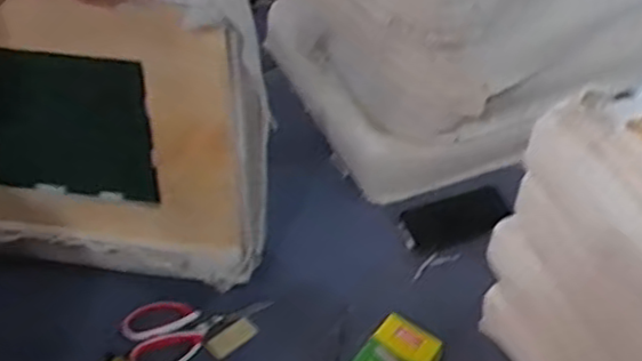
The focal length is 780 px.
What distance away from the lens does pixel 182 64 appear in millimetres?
931

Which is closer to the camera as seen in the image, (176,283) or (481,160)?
(176,283)

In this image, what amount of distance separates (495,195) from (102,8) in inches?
25.09

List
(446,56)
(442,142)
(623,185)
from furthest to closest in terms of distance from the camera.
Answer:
(442,142), (446,56), (623,185)

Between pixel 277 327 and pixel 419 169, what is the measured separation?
327mm

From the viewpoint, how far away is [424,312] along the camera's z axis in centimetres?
105.3

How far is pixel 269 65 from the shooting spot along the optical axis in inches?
56.28

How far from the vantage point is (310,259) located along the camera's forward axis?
1071mm

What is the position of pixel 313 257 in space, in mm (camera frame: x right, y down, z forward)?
(-10, 106, 1072)

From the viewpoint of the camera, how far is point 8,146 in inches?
42.08

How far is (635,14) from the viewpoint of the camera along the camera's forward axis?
3.882 ft

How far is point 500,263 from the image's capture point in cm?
96.9

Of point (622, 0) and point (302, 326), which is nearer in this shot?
point (302, 326)

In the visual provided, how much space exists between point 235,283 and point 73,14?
398 millimetres

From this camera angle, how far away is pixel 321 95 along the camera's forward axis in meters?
1.316

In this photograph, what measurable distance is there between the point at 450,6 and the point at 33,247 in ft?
2.177

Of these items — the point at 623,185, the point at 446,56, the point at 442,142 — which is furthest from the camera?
the point at 442,142

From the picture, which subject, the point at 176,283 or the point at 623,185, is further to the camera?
the point at 176,283

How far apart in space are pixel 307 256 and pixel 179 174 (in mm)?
207

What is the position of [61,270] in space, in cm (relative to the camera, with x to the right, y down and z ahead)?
(-36.9, 12.7, 111.1)

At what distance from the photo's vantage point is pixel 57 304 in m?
1.104

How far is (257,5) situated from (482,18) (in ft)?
2.308

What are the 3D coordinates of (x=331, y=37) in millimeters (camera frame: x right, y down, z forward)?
(17, -225, 1223)
